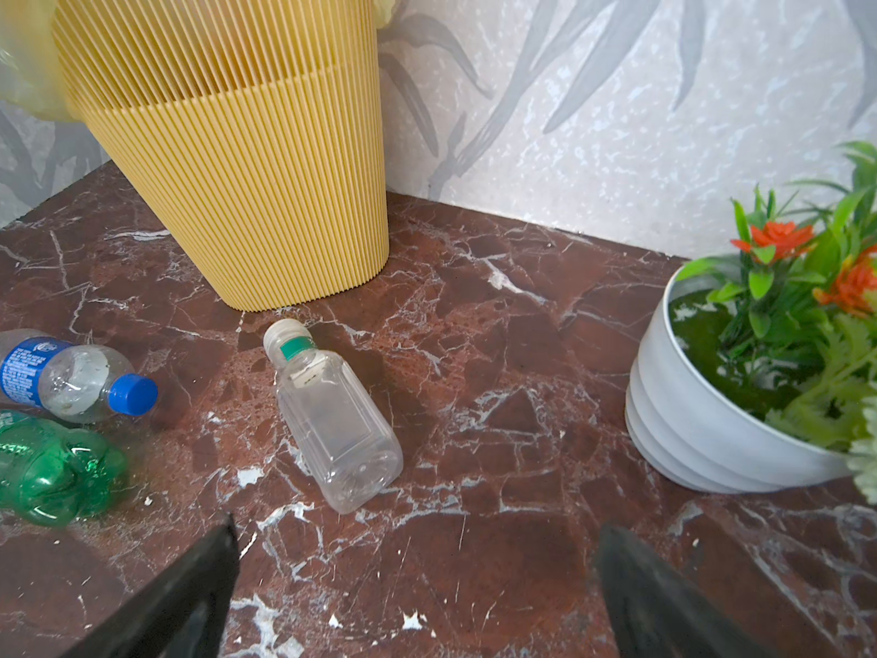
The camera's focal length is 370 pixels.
If I crop the image to keep only what lies right of the gripper, will the green bottle at pixel (x=25, y=461) still be in the crop?
no

If the hand sits mid-frame, which side of it, left or right, has less room to spare because of the green bottle at pixel (x=25, y=461)?
left

Panning which way, left or right, would be sensible if you want the blue-label bottle at pixel (x=54, y=376) centred in the shot?
left

